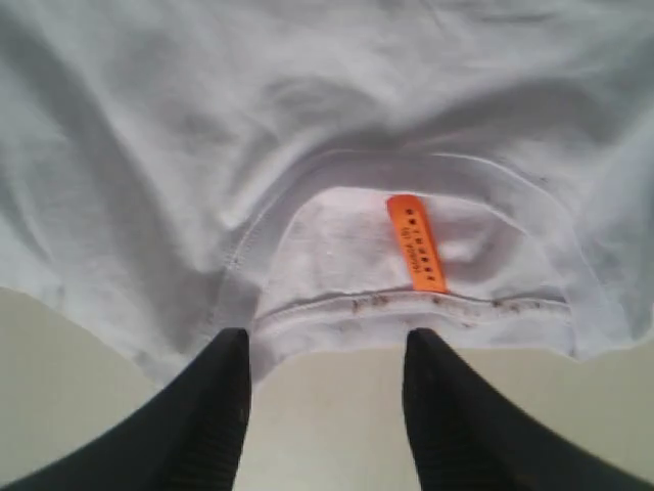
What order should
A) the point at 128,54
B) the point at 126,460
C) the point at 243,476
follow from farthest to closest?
the point at 243,476 > the point at 128,54 > the point at 126,460

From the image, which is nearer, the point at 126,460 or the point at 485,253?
the point at 126,460

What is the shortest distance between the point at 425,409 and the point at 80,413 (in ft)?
0.642

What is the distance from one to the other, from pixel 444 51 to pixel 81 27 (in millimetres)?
142

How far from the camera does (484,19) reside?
0.205 meters

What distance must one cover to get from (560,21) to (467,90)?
1.75 inches

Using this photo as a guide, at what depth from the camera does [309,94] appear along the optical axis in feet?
0.683

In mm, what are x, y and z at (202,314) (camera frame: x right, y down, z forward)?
(-53, 39, 219)

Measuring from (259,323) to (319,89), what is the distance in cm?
10.8

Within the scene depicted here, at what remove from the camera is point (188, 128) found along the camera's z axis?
208 mm

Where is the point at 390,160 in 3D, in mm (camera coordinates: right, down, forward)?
(28, -27, 212)

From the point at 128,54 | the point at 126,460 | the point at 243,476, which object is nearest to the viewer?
the point at 126,460

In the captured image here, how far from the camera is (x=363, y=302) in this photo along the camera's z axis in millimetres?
235

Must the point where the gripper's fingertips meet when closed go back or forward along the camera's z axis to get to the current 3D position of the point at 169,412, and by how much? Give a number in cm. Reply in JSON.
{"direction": "back", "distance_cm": 4.0}

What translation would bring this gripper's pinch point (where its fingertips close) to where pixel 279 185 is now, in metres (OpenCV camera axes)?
(-0.021, -0.050, 0.095)

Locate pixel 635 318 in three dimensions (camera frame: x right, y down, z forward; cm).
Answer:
(14.5, 4.4, 23.7)

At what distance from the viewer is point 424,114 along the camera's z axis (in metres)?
0.212

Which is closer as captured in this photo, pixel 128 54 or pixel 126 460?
pixel 126 460

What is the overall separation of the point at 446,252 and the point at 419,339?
12.3cm

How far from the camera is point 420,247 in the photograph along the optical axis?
22.1 centimetres

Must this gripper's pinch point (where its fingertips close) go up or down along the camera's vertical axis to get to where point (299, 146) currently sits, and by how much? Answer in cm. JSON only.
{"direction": "up", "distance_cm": 6.7}

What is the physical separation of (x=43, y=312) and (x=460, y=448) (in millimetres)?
202

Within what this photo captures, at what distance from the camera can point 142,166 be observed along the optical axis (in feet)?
0.686

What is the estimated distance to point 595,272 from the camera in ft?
0.773

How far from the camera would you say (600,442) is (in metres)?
0.266

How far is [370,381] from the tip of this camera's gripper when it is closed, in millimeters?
135
